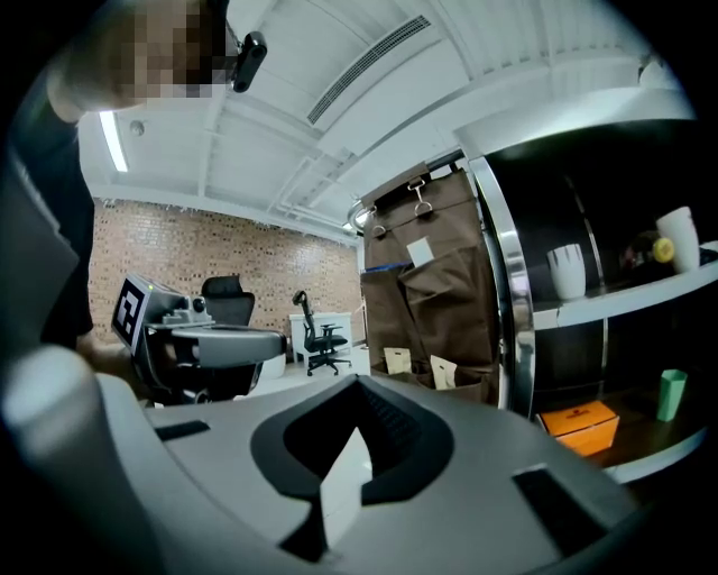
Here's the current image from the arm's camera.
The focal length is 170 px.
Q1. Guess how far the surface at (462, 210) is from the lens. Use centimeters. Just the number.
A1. 23.7

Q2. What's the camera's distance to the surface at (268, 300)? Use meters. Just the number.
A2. 2.520

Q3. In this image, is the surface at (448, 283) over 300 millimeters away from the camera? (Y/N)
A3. N

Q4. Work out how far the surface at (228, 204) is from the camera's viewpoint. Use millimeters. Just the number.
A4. 2166

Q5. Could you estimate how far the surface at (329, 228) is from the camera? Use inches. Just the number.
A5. 137.4

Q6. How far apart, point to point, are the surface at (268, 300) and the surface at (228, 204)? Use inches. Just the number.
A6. 67.0

